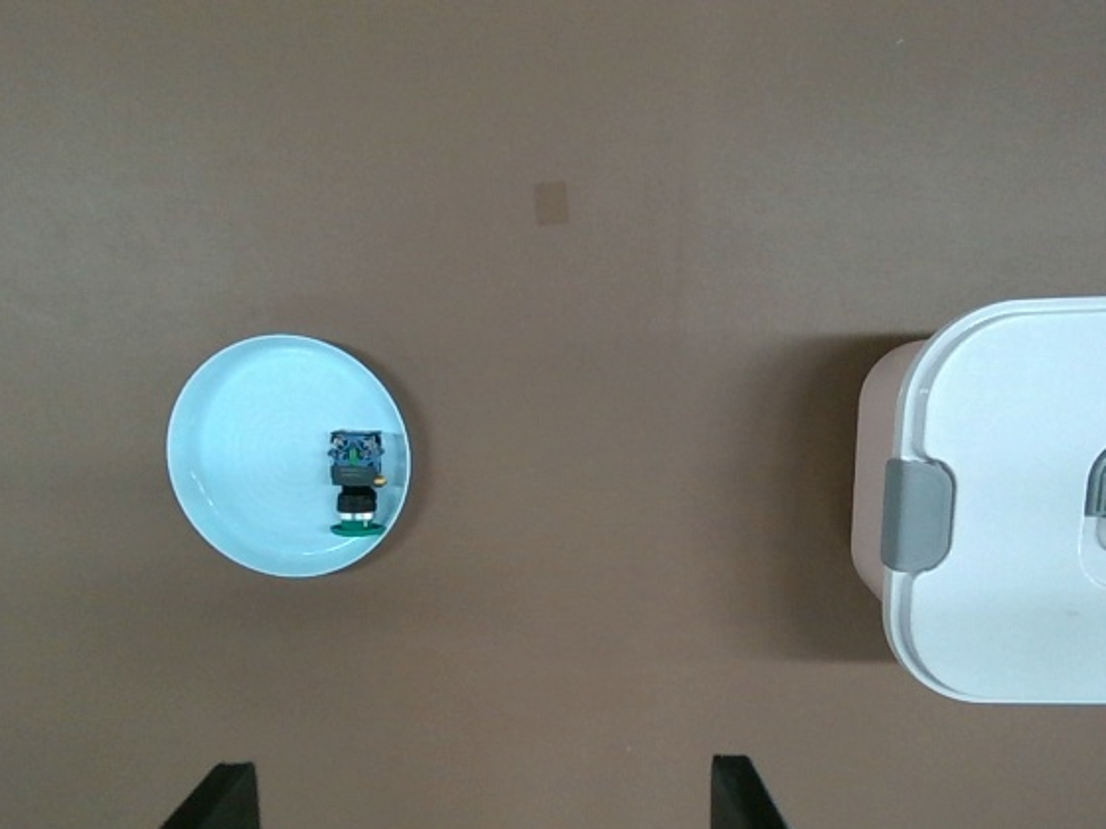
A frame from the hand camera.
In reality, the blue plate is 187 mm wide.
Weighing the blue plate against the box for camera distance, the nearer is the box.
